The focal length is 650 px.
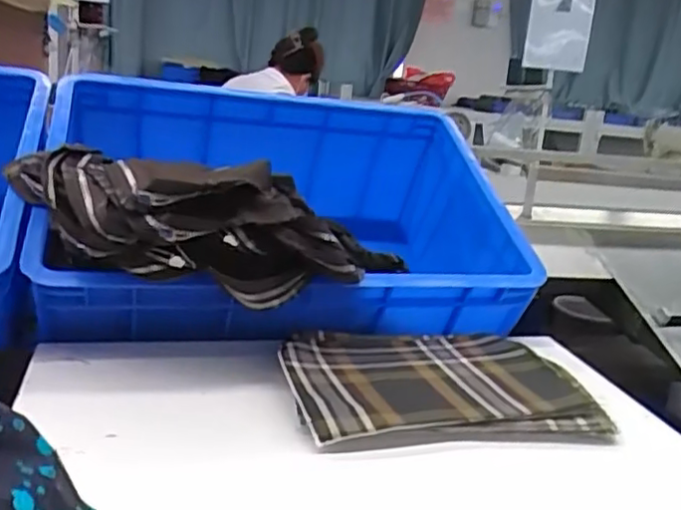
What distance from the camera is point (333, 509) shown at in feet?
1.605

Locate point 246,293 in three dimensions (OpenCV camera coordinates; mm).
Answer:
(-79, 32, 546)

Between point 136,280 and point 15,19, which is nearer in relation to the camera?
point 136,280

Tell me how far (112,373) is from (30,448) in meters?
0.297

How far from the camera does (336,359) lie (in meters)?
0.597

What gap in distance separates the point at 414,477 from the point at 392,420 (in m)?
0.045

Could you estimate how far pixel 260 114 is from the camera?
34.60 inches

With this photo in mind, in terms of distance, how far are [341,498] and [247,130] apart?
56.7 centimetres

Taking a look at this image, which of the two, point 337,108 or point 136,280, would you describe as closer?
point 136,280

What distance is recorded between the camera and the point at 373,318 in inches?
27.01

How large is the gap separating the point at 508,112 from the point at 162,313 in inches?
86.93

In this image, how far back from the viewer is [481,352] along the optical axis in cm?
64.2

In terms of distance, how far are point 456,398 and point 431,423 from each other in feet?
0.139

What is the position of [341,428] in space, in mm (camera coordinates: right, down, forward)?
(1, 130, 487)

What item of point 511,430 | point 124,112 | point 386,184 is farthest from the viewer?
point 386,184

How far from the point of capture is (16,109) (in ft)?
2.494

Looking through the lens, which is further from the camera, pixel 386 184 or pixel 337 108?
pixel 386 184

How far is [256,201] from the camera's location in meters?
0.569

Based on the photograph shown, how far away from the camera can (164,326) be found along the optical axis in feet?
2.051

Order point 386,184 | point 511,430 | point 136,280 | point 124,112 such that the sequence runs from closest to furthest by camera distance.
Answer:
1. point 511,430
2. point 136,280
3. point 124,112
4. point 386,184

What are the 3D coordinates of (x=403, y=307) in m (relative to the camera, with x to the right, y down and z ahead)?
(0.067, 0.055, 0.684)

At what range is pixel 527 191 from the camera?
1166 millimetres

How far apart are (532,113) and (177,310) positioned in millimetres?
2074
